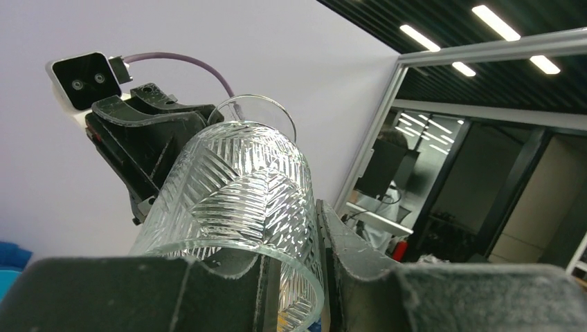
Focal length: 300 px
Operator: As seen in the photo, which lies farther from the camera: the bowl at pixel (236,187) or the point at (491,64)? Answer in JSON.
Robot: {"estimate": "point at (491,64)"}
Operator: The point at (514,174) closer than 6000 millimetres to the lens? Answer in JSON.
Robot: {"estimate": true}
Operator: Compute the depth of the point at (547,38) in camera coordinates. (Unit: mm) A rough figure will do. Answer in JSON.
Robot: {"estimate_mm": 540}
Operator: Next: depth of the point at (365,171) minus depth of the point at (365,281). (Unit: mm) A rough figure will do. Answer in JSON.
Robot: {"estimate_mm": 1035}
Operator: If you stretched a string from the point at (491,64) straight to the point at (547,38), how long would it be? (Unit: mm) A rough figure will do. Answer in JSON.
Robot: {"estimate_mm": 3034}
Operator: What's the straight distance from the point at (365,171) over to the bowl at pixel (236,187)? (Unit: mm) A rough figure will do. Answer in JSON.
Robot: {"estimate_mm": 1017}
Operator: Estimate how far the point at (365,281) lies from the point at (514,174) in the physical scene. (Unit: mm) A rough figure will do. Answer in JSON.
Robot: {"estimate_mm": 4497}
